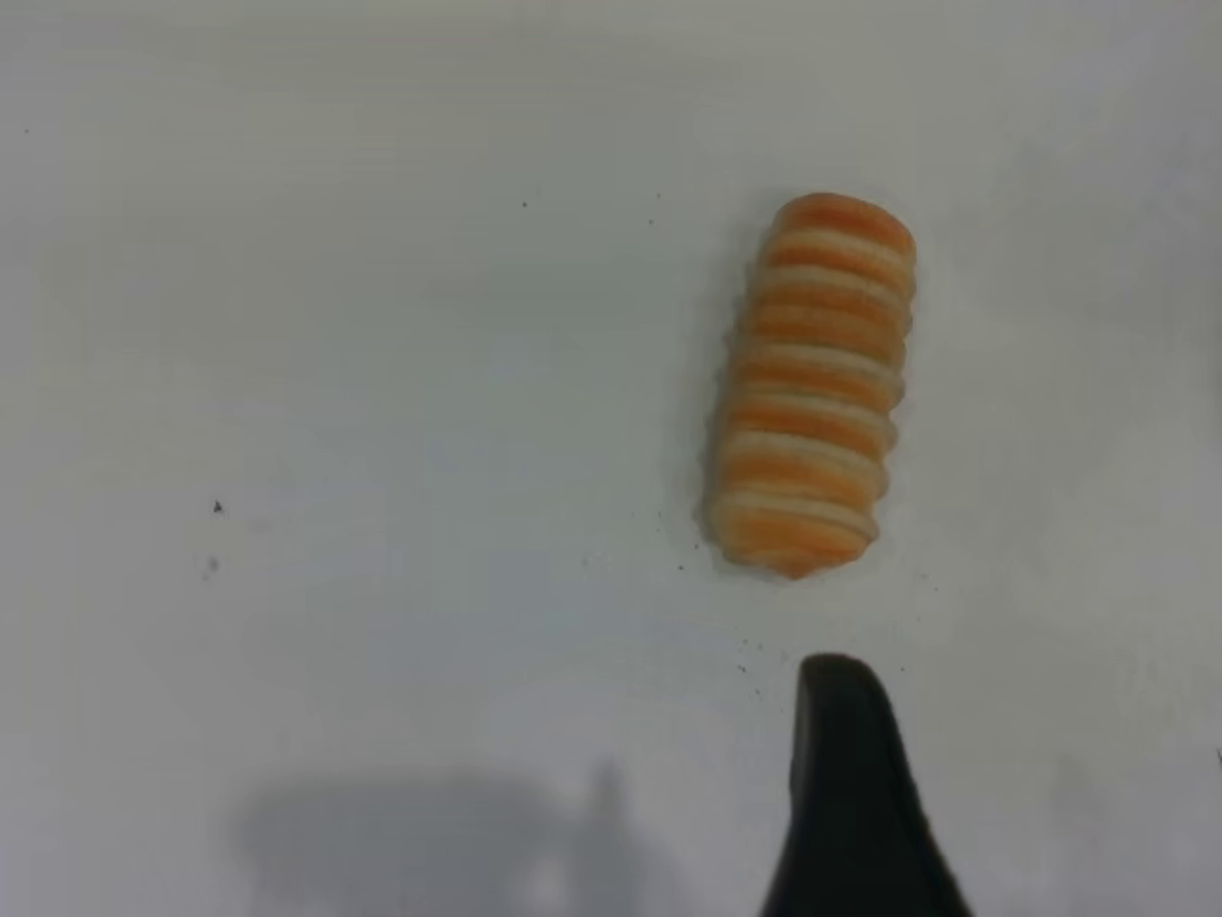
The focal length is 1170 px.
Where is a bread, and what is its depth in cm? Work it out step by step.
Location: (812, 383)
Endpoints: (778, 573), (847, 198)
Apparent size = √((847 − 778)² + (573 − 198)²) = 381 px
True size ≈ 14.7 cm
Depth = focal length × true size ÷ apparent size = 1170 × 14.7 ÷ 381 = 45.1 cm
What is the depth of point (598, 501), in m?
0.433
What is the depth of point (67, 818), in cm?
38.0
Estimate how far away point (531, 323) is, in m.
0.449
